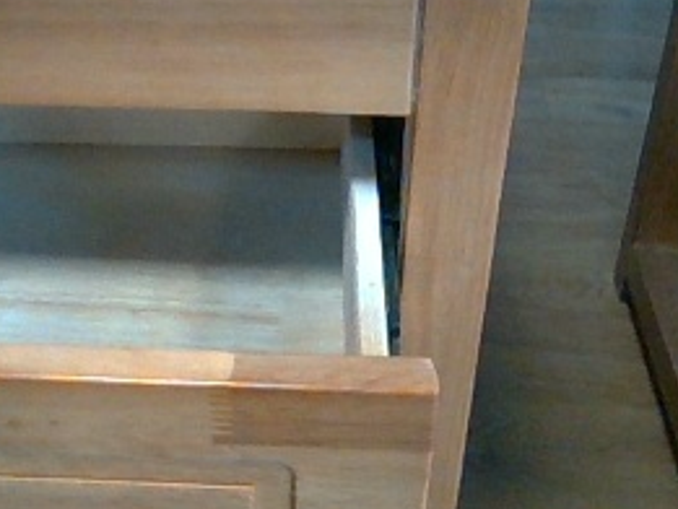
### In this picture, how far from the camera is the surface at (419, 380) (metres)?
Depth: 0.285 m.

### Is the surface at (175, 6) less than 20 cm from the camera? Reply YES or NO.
NO

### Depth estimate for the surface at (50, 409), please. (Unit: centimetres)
28.6 cm, roughly.

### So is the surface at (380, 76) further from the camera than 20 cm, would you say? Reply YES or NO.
YES

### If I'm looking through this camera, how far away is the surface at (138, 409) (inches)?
Around 11.3 in.

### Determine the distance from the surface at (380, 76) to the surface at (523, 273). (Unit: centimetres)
Roughly 61.6 cm.

